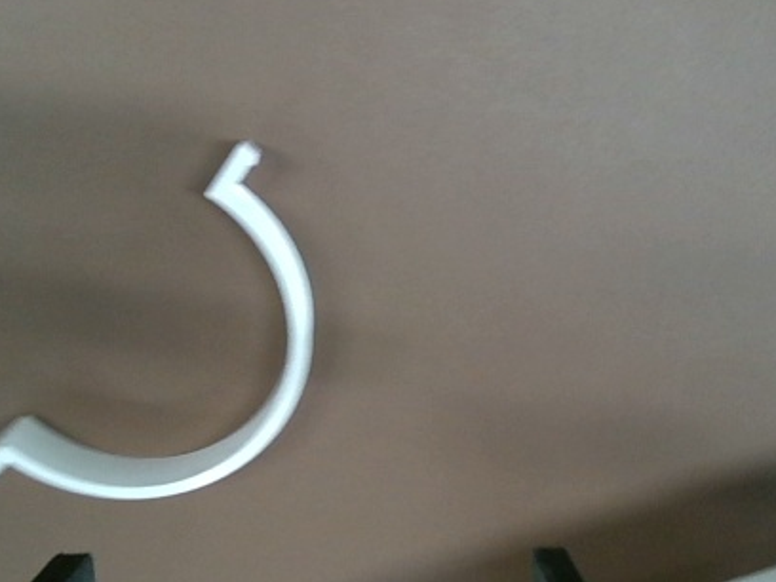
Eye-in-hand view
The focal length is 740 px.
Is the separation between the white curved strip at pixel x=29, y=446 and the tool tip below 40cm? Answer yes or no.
Yes.

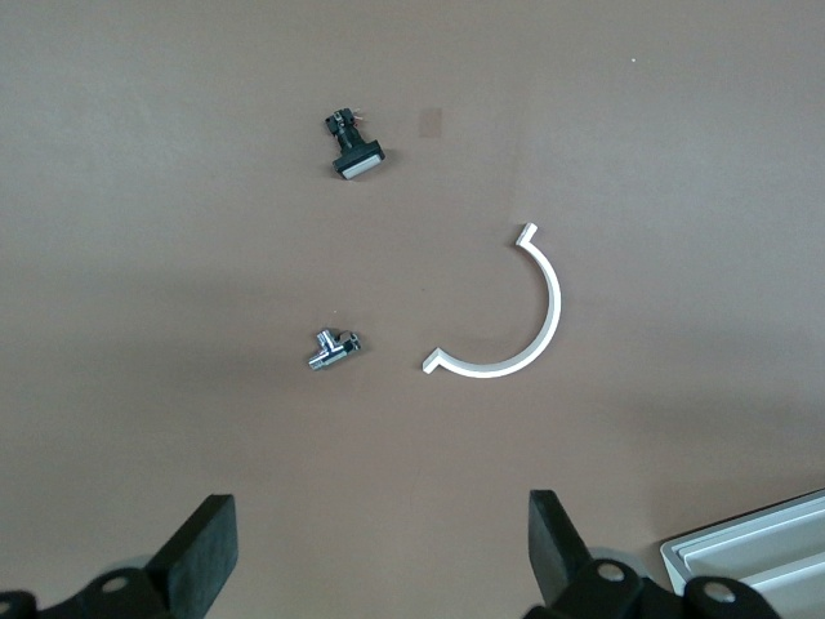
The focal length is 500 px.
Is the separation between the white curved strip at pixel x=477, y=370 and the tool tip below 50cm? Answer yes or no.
Yes.

